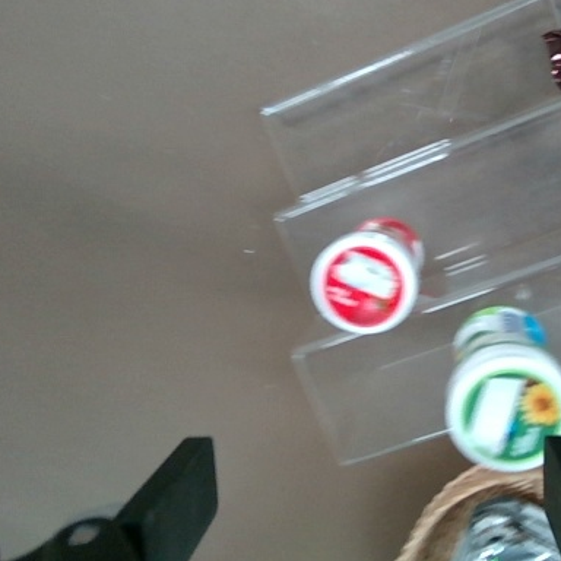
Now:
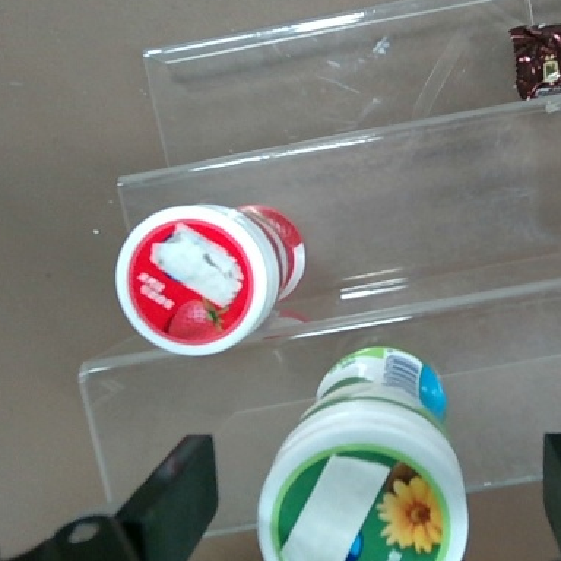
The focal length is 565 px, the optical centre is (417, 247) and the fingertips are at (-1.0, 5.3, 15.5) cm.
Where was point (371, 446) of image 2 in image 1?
[508, 370]
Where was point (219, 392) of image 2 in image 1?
[388, 351]
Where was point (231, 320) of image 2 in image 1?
[394, 307]
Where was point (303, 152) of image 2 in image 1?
[405, 172]
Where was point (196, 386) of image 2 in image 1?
[373, 350]
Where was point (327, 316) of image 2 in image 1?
[449, 290]
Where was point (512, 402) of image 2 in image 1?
out of view
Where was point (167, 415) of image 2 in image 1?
[356, 373]
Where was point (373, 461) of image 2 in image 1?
[511, 378]
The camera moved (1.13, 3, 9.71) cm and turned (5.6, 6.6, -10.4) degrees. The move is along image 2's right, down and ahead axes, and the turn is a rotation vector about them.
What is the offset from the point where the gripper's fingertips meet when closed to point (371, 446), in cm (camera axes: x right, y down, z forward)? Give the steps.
Same point in image 1: (508, 370)
Lens distortion: small
Corrected for the turn = (508, 370) rotated by (-5.6, -6.6, 10.4) degrees = (415, 436)
Shift in x = 415 - 371 = 44 px
Pixels from centre = 415 - 417 = -2 px
Depth = (focal length * move right - pixels from centre * move ahead) / shift = (565 * 1.13 - (-2) * 9.71) / 44 = (638.45 - (-19.42)) / 44 = 657.87 / 44 = 15.0 cm
Right of the camera = (x - centre x) * depth / focal length = (371 - 417) * 15.0 / 565 = -1.2 cm
Down from the camera = (y - centre y) * depth / focal length = (446 - 247) * 15.0 / 565 = 5.3 cm
Offset = (right, down, depth) - fingertips = (-1.2, 5.3, 15.0) - (-1.0, 5.3, 15.5) = (-0.2, 0.0, -0.5) cm
Is that point where the fingertips would close? yes
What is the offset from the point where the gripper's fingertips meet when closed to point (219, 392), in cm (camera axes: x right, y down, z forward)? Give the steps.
Same point in image 1: (388, 351)
Lens distortion: small
Corrected for the turn = (388, 351) rotated by (-5.6, -6.6, 10.4) degrees = (297, 398)
Shift in x = 297 - 219 = 78 px
Pixels from centre = 297 - 417 = -120 px
Depth = (focal length * move right - pixels from centre * move ahead) / shift = (565 * 1.13 - (-120) * 9.71) / 78 = (638.45 - (-1165.2)) / 78 = 1803.65 / 78 = 23.1 cm
Right of the camera = (x - centre x) * depth / focal length = (219 - 417) * 23.1 / 565 = -8.1 cm
Down from the camera = (y - centre y) * depth / focal length = (392 - 247) * 23.1 / 565 = 5.9 cm
Offset = (right, down, depth) - fingertips = (-8.1, 5.9, 23.1) - (-1.0, 5.3, 15.5) = (-7.1, 0.6, 7.6) cm
Is that point where the fingertips would close? no
